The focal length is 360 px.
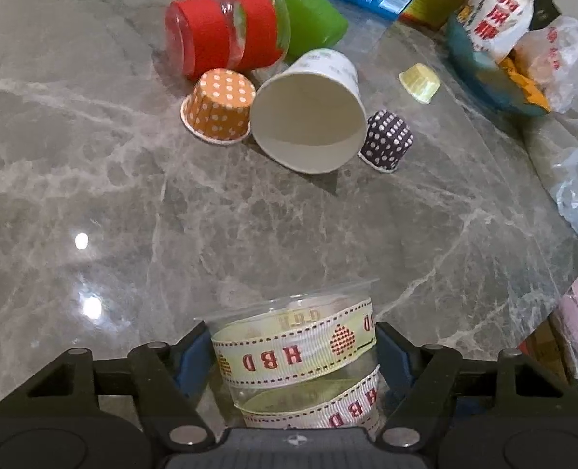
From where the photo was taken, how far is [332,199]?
0.804ft

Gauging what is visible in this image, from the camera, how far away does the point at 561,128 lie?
49.1 centimetres

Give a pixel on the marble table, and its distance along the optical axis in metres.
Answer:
[101,194], 0.172 metres

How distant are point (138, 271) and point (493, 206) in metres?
0.37

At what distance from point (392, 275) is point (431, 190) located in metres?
0.11

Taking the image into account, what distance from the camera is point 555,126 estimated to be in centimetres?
49.3

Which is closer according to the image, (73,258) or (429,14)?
(73,258)

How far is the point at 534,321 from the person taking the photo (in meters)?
0.31

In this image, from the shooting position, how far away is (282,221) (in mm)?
217

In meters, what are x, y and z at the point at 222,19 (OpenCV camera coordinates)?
(-0.043, -0.139, 0.200)

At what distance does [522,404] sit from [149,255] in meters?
0.17

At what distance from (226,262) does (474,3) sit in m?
0.57

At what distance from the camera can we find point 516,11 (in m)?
0.40

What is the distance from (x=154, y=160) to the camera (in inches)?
7.73

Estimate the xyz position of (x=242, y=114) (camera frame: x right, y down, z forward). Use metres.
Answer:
(-0.029, -0.074, 0.211)

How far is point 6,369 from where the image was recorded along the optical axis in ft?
0.37

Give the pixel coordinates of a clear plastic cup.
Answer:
(295, 358)

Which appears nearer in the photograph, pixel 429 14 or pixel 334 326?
pixel 334 326

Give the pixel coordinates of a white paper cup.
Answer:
(309, 112)
